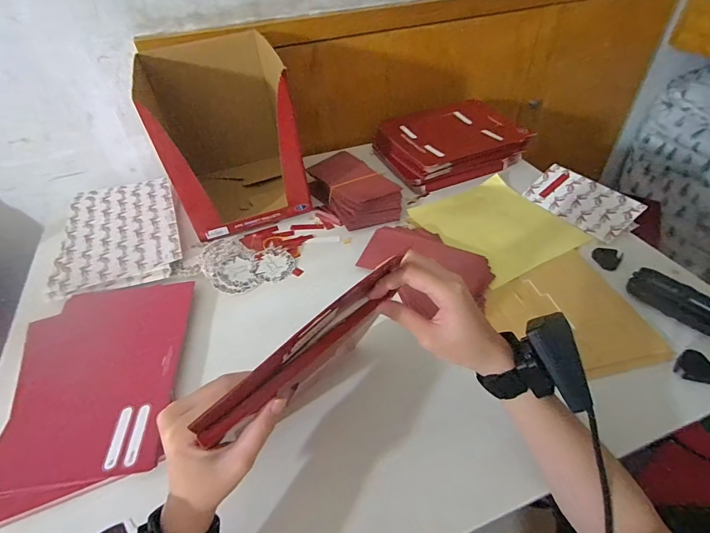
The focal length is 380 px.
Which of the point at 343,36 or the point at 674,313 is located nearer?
the point at 674,313

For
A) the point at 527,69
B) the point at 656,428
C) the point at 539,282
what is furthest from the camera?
the point at 527,69

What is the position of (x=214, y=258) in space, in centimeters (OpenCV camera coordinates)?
(-22.3, -1.3, 60.3)

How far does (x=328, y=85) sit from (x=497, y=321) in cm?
61.3

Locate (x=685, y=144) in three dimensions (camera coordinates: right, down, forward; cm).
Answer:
(99.2, -36.6, 114.0)

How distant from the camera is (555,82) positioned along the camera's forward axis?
1.111m

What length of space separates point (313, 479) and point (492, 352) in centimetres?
25.4

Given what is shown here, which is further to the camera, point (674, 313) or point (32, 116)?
point (32, 116)

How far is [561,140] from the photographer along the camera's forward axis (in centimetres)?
125.3

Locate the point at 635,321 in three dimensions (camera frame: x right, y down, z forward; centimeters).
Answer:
(37.0, 7.3, 50.1)

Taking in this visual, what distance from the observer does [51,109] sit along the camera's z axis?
2.222ft

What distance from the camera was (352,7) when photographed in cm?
74.2

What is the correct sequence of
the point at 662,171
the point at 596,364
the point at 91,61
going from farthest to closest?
the point at 662,171
the point at 91,61
the point at 596,364

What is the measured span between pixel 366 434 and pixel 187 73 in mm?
663

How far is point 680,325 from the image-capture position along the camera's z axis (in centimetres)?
48.5

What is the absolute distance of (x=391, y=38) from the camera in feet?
2.631

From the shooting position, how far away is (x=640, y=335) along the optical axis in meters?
0.486

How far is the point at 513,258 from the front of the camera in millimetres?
581

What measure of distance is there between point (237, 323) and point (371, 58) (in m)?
0.634

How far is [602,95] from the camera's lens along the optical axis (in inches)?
47.24

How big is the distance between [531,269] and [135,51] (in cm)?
73.3

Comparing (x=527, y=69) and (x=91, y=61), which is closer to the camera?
(x=91, y=61)

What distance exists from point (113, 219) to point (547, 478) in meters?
0.744
